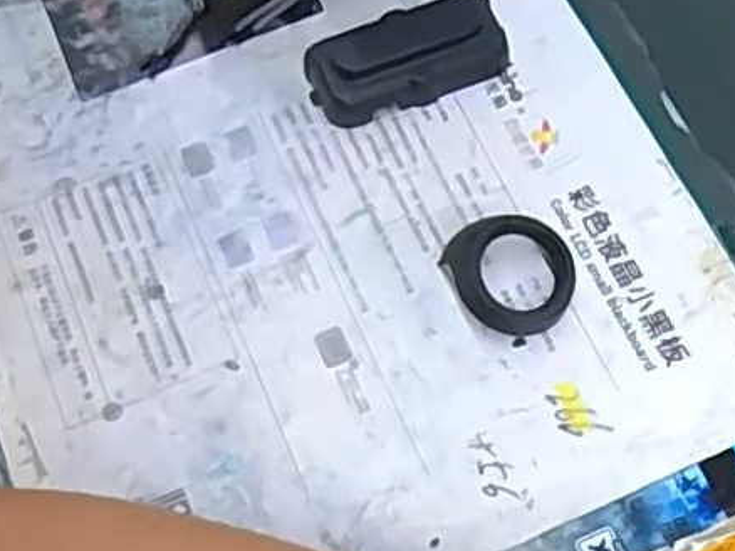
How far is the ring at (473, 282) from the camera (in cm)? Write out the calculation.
Edges: (440, 267), (575, 267)
Actual span: about 6.7 cm
Span in pixels = 575 - 440 = 135 px
Focal length: about 950 px
Distance = focal length * actual span / span in pixels = 950 * 6.7 / 135 = 47.1 cm
